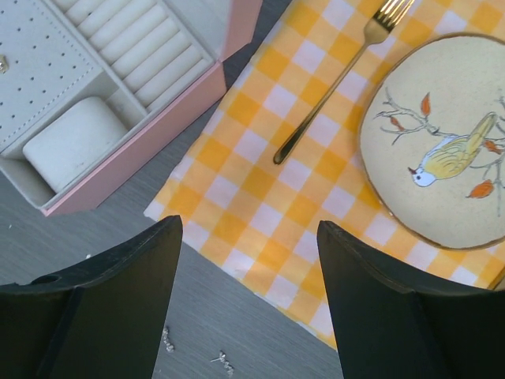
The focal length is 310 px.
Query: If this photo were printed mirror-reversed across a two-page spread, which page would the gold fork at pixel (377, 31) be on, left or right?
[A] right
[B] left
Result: [B]
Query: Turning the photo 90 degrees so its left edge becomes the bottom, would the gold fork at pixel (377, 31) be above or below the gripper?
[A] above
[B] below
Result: [A]
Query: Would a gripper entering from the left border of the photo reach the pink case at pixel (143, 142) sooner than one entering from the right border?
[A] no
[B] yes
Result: [B]
